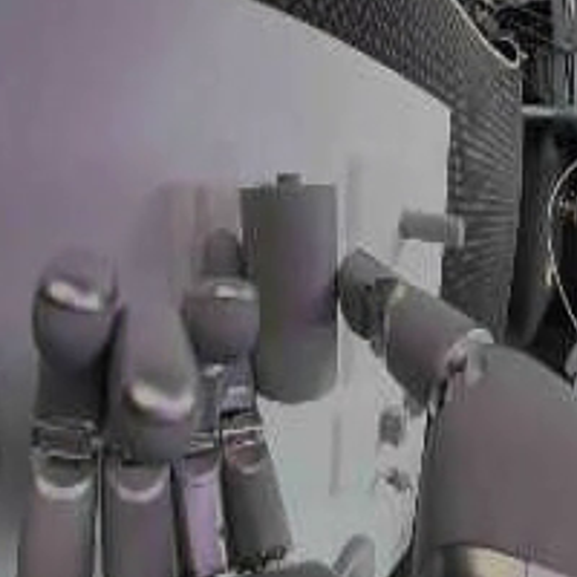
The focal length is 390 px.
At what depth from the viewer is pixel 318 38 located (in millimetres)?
187

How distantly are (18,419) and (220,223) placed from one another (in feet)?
0.313

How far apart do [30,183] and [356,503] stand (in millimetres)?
268

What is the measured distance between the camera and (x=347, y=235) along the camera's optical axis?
8.45 inches

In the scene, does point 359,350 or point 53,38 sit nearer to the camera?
point 53,38

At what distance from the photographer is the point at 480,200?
42.2cm

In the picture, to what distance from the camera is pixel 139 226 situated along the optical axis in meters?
0.131

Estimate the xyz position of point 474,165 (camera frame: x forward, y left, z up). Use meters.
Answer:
(0.392, -0.203, 0.112)

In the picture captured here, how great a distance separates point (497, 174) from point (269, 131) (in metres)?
0.428

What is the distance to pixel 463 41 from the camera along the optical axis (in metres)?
0.345

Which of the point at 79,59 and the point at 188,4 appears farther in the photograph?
the point at 188,4

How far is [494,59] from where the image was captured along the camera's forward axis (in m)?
0.431

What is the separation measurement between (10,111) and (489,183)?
0.489 m

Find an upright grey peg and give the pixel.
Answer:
(295,289)

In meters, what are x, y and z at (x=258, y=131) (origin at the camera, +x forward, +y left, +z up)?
(0.165, 0.013, 0.055)

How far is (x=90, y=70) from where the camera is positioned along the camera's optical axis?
11.1 centimetres

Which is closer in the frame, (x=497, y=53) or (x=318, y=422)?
(x=318, y=422)

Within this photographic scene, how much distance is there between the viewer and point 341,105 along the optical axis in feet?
0.673
